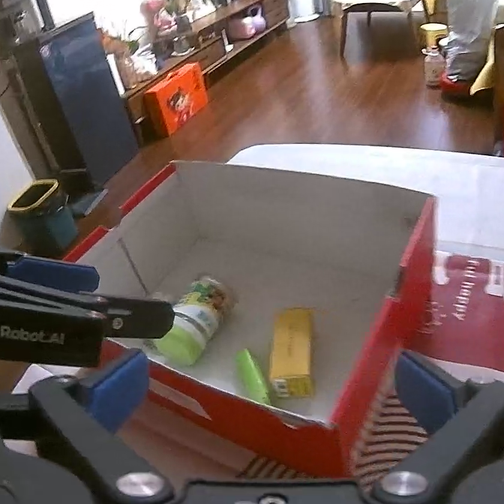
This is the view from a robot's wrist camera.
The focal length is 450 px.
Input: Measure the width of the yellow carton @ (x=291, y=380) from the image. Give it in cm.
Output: 3.0
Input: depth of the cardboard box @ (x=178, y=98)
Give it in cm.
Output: 254.5
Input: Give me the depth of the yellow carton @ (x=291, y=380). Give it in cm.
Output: 32.0
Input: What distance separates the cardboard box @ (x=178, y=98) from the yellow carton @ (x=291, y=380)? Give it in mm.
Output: 2519
